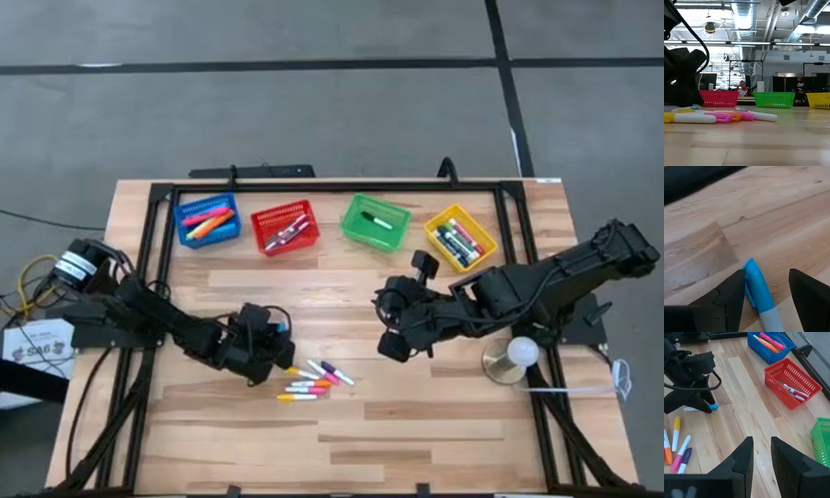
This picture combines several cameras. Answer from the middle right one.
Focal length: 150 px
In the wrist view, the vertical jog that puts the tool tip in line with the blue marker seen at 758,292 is 0.007 m down.
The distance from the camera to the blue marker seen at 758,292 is 0.102 m.
